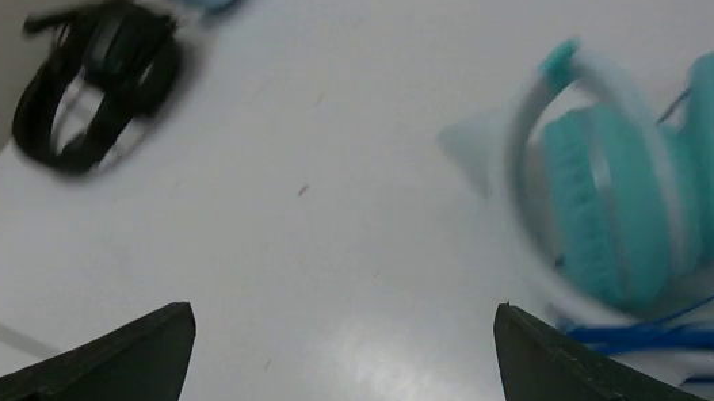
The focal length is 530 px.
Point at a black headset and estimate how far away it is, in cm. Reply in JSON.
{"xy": [122, 46], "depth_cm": 43.9}
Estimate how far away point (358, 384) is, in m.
0.285
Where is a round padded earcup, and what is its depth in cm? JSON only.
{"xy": [610, 206], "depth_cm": 19.6}
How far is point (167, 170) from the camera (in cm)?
44.1
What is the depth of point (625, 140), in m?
0.201
